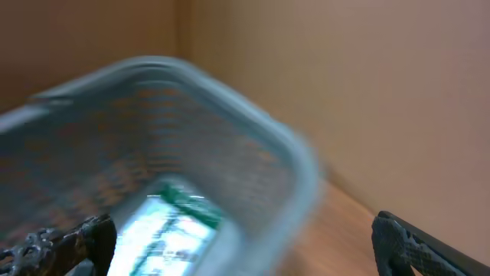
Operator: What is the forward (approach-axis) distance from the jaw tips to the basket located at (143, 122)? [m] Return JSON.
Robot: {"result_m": 0.312}
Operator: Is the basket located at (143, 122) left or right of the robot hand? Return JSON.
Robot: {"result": "left"}
